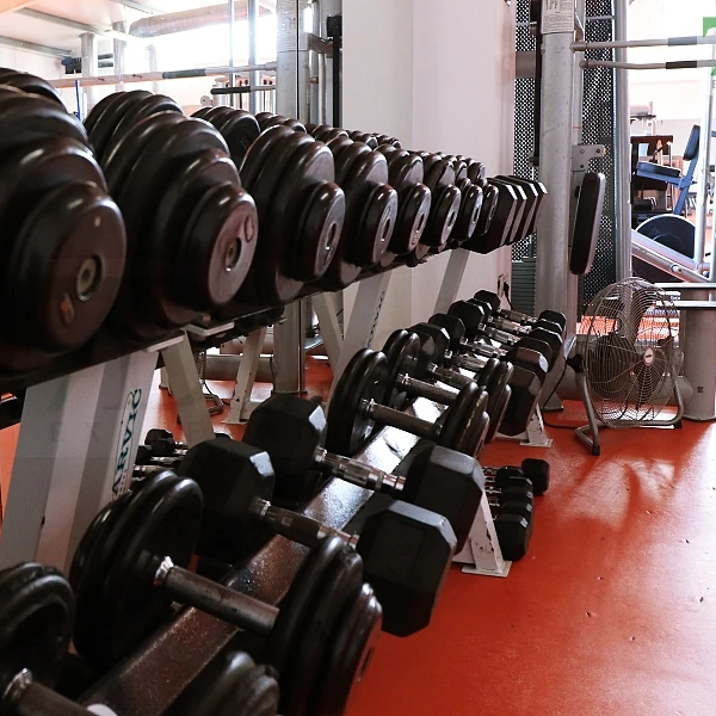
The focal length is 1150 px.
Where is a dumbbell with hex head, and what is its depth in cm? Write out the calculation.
Location: (381, 544)
Opposite edges: (179, 473), (444, 579)
Size in pixels = sqrt((444 - 179)^2 + (579 - 473)^2) = 285 px
Actual size: about 31.5 cm
Distance = focal length * actual size / size in pixels = 1150 * 31.5 / 285 = 127.1 cm
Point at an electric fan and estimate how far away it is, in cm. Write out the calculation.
Location: (628, 360)
Opposite edges: (599, 452), (634, 278)
Size in pixels = sqrt((634 - 599)^2 + (452 - 278)^2) = 177 px
Actual size: about 47.7 cm
Distance = focal length * actual size / size in pixels = 1150 * 47.7 / 177 = 309.9 cm
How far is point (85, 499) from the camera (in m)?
1.176
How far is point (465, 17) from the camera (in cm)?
291.1
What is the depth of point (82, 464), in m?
1.163
